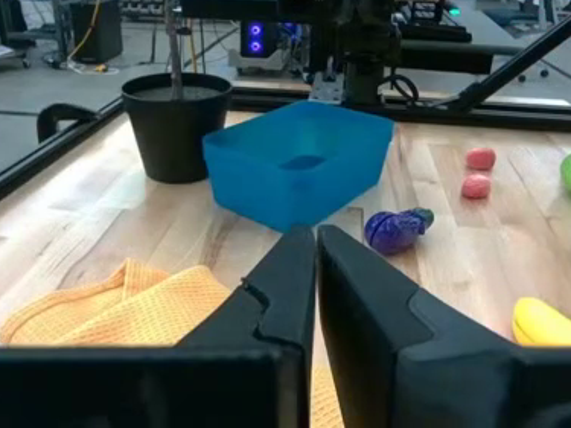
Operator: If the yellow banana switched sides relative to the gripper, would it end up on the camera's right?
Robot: No.
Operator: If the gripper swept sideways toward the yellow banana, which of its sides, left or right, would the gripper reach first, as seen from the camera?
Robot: Left.
